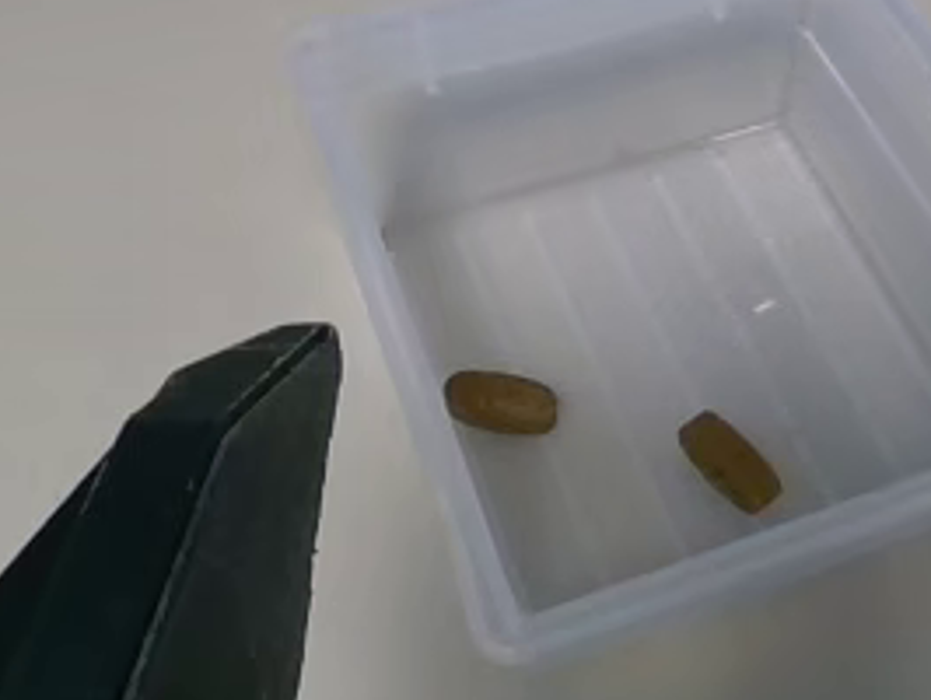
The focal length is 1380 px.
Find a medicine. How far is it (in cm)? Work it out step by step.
Location: (712, 442)
Edges: (689, 423), (768, 502)
Apparent span = sqrt((768 - 689)^2 + (502 - 423)^2) = 112 px
Actual span: about 1.9 cm
Distance = focal length * actual span / apparent span = 1380 * 1.9 / 112 = 23.4 cm
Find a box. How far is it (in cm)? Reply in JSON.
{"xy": [684, 180], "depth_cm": 28.4}
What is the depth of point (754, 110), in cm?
29.4
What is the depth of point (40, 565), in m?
0.09
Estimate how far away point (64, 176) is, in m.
0.28
